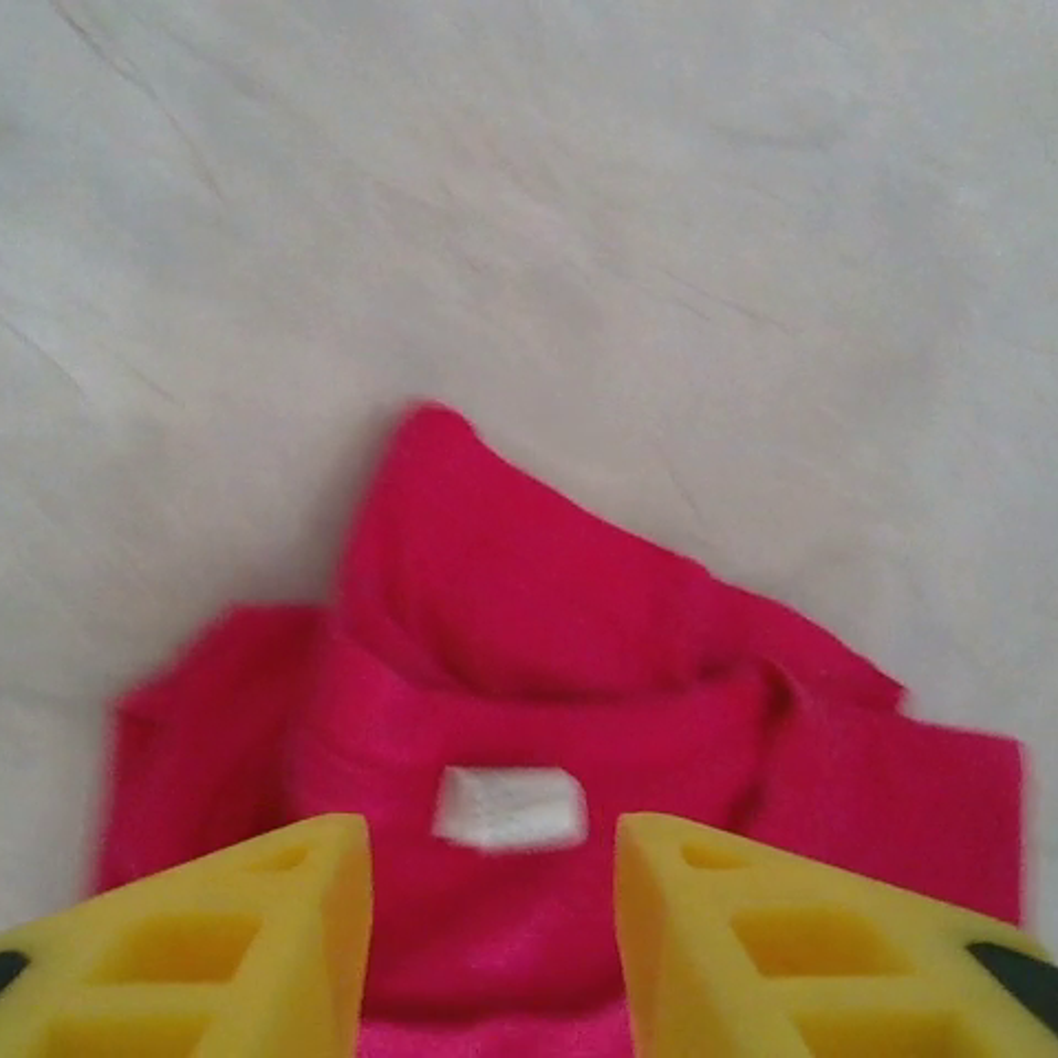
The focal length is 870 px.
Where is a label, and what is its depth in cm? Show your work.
Position in the image: (510, 807)
Edge pixels: (437, 810), (585, 810)
Span in pixels = 585 - 437 = 148 px
Real span ≈ 3.3 cm
Distance = focal length × real span / span in pixels = 870 × 3.3 / 148 = 19.4 cm
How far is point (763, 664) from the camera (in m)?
0.232
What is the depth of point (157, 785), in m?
0.172
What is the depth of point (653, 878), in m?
0.075
